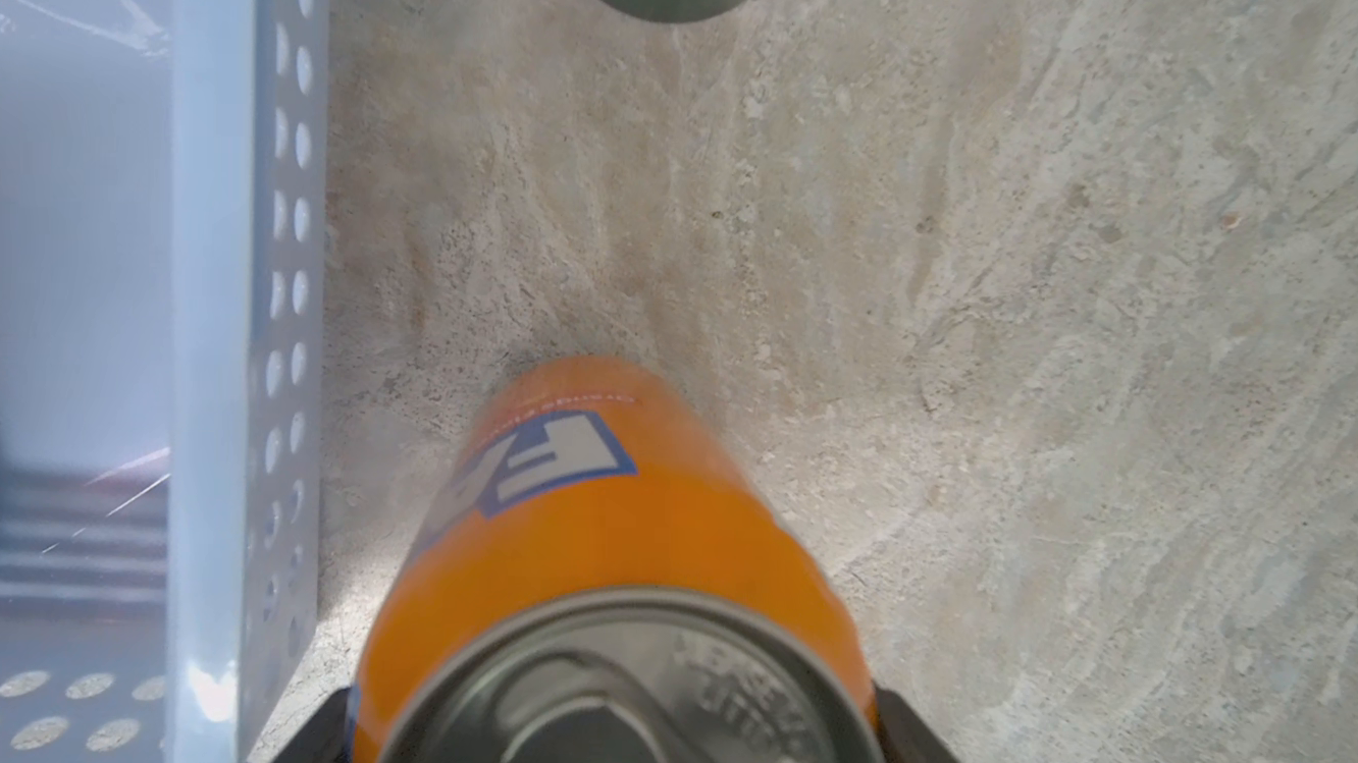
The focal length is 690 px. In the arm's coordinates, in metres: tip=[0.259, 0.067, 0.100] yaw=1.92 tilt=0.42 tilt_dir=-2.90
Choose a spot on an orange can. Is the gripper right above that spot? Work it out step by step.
Orange can: at (614, 696)
Where the gripper would land: (595, 517)
Offset right in the picture ≈ -0.002 m
Offset up in the picture ≈ 0.020 m (measured in the arm's xy plane; from this camera angle, the point appears below the landing spot)
Picture right, in the arm's axes = (cos(yaw), sin(yaw)) = (cos(1.92), sin(1.92)) = (-0.342, 0.940)
Picture up, in the arm's axes = (-sin(yaw), cos(yaw)) = (-0.940, -0.342)
Move = offset right × picture right + offset up × picture up = -0.002 × (-0.342, 0.940) + 0.020 × (-0.940, -0.342) = (-0.018, -0.009) m
Target = tip + move = (0.259, 0.067) + (-0.018, -0.009) = (0.241, 0.058) m
Length of the move = √((-0.018)² + (-0.009)²) = 0.02012 m
Lined up (within 0.02 m)? 0.02012 ≥ 0.02, so no
